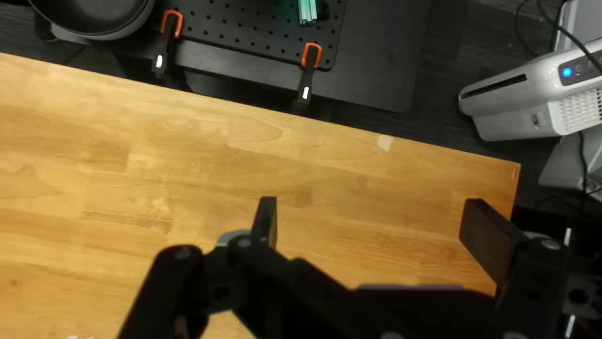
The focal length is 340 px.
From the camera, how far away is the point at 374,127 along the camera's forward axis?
4.724ft

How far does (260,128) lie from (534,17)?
5.161ft

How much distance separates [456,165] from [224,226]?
1.331ft

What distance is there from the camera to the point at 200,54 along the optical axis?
634 mm

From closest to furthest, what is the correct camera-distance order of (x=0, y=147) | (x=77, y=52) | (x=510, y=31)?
1. (x=0, y=147)
2. (x=77, y=52)
3. (x=510, y=31)

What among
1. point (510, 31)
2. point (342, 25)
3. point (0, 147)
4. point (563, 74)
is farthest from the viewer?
point (510, 31)

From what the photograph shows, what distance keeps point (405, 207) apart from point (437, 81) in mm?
1067

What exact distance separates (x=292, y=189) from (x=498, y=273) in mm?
443

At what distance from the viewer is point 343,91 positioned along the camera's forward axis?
0.662 meters

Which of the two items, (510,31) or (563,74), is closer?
(563,74)

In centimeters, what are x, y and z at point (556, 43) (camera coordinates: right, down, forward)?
(110.7, -55.7, 150.5)

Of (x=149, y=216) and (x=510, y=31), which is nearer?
(x=149, y=216)

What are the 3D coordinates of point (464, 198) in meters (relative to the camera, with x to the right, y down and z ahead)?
(0.282, 0.048, 0.599)

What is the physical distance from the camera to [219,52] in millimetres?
639

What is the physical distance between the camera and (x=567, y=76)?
1.028 meters

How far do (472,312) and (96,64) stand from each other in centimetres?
152.4

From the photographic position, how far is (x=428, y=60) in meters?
1.464

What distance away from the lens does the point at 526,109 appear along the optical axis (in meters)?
1.179

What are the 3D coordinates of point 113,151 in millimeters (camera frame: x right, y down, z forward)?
(-291, -29, 530)

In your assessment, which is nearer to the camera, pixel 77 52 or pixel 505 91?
pixel 505 91

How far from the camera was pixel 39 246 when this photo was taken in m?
0.523

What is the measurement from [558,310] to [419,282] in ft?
1.822

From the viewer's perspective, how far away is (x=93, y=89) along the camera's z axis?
52.4 cm
